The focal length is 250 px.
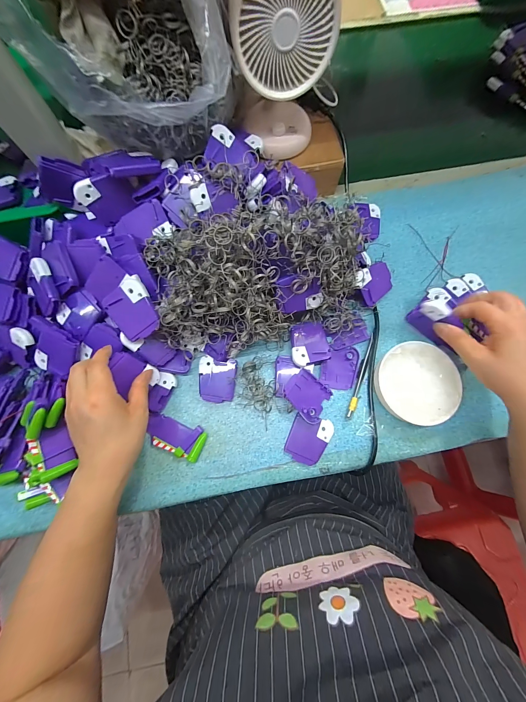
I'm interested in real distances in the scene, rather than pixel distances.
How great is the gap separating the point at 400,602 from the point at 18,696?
33.7 centimetres

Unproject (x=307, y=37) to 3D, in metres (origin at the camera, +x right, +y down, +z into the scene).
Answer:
(0.047, -0.325, 0.262)

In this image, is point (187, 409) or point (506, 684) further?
point (187, 409)

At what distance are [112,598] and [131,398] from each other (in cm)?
58.6

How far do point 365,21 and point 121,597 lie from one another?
136.5 centimetres

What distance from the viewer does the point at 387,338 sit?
1.208ft

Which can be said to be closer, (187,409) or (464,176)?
(187,409)

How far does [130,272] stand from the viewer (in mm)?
292

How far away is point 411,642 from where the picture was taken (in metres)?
0.190

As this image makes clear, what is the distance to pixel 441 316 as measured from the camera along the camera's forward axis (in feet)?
1.034

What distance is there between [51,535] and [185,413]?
16.9 centimetres

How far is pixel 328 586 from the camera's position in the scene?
240 millimetres

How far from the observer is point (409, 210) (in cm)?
41.9

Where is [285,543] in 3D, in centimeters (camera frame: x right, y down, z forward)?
(2.8, 23.5, 30.9)

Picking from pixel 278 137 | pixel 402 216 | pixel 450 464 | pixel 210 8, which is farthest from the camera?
pixel 450 464

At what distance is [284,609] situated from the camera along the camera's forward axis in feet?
0.739

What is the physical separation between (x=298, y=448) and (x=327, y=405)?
0.225ft

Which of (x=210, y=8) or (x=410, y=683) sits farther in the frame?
(x=210, y=8)

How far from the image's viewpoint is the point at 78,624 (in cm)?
24.3

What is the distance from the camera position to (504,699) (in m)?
0.157

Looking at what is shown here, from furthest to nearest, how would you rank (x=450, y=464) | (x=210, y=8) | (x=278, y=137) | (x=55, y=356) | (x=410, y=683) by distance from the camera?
(x=450, y=464) > (x=278, y=137) > (x=55, y=356) > (x=210, y=8) > (x=410, y=683)

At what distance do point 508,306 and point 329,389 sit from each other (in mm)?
223

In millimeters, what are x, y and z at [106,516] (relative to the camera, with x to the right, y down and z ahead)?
(-156, 165, 250)
